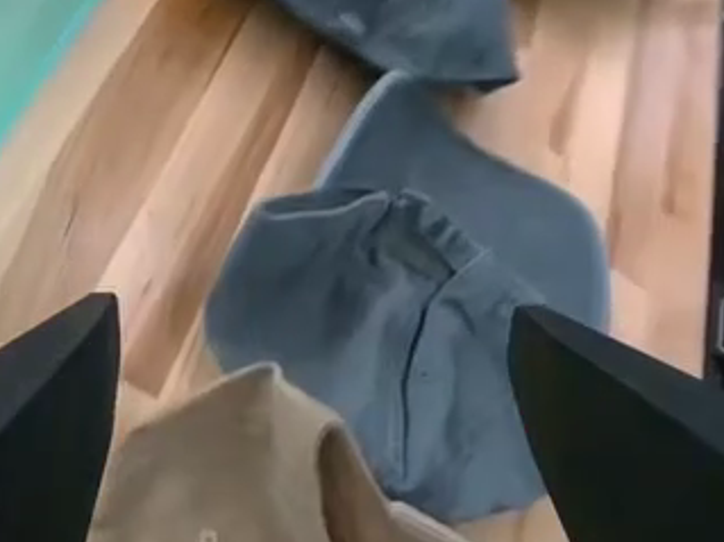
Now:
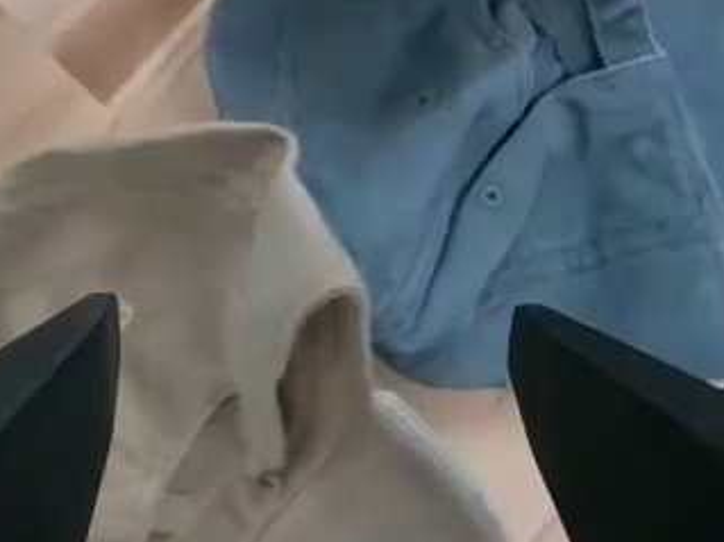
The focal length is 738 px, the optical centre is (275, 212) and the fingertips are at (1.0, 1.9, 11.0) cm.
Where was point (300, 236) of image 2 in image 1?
[296, 409]
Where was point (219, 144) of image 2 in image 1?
[232, 388]
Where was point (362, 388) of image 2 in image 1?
[377, 503]
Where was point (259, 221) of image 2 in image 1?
[273, 428]
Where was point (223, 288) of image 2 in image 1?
[269, 492]
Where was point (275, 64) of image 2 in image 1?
[252, 338]
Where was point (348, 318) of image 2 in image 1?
[343, 444]
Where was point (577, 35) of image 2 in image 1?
[434, 260]
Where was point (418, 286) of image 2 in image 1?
[396, 442]
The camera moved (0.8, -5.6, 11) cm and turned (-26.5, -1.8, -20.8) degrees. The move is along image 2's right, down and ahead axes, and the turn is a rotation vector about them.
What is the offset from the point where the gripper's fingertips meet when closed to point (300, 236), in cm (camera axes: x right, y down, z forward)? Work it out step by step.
In image 1: (296, 409)
Lens distortion: small
Without the rotation = (296, 409) rotated by (26.5, 1.8, 20.8) degrees = (310, 68)
Parallax in y = 68 − 236 = -168 px
Pixels from centre = 68 − 212 = -144 px
Depth = (focal length × move down − pixels from centre × move ahead) ÷ parallax = (738 × (-5.6) − (-144) × 11) ÷ (-168) = (-4132.8 − (-1584)) ÷ (-168) = -2548.8 ÷ (-168) = 15.2 cm
Right of the camera = (x − centre x) × depth ÷ focal length = (300 − 275) × 15.2 ÷ 738 = 0.5 cm
Down from the camera = (y − centre y) × depth ÷ focal length = (236 − 212) × 15.2 ÷ 738 = 0.5 cm
Offset = (right, down, depth) − fingertips = (0.5, 0.5, 15.2) − (1.0, 1.9, 11.0) = (-0.5, -1.4, 4.2) cm
Between the fingers? no
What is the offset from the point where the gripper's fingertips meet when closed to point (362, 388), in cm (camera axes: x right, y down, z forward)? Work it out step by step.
In image 1: (377, 503)
Lens distortion: small
Without the rotation = (377, 503) rotated by (26.5, 1.8, 20.8) degrees = (349, 175)
Parallax in y = 175 − 388 = -213 px
Pixels from centre = 175 − 212 = -37 px
Depth = (focal length × move down − pixels from centre × move ahead) ÷ parallax = (738 × (-5.6) − (-37) × 11) ÷ (-213) = (-4132.8 − (-407)) ÷ (-213) = -3725.8 ÷ (-213) = 17.5 cm
Right of the camera = (x − centre x) × depth ÷ focal length = (362 − 275) × 17.5 ÷ 738 = 2.1 cm
Down from the camera = (y − centre y) × depth ÷ focal length = (388 − 212) × 17.5 ÷ 738 = 4.2 cm
Offset = (right, down, depth) − fingertips = (2.1, 4.2, 17.5) − (1.0, 1.9, 11.0) = (1.1, 2.3, 6.5) cm
Between the fingers? no
